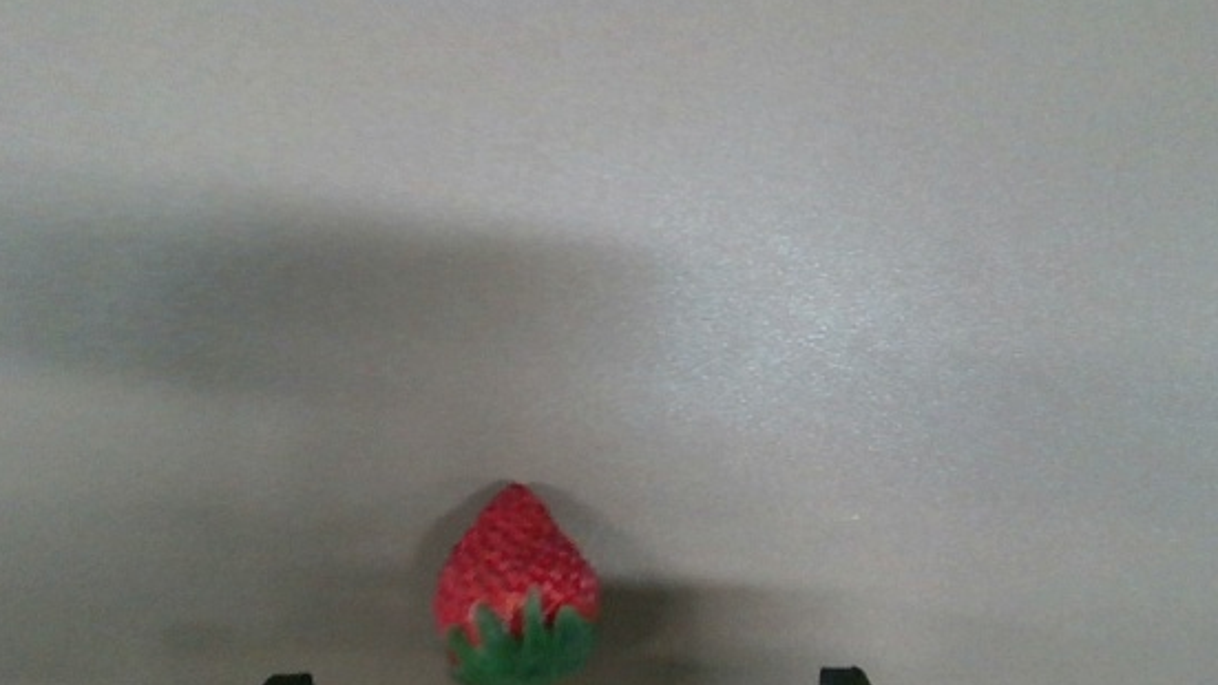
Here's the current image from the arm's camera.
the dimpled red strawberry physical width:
3 centimeters
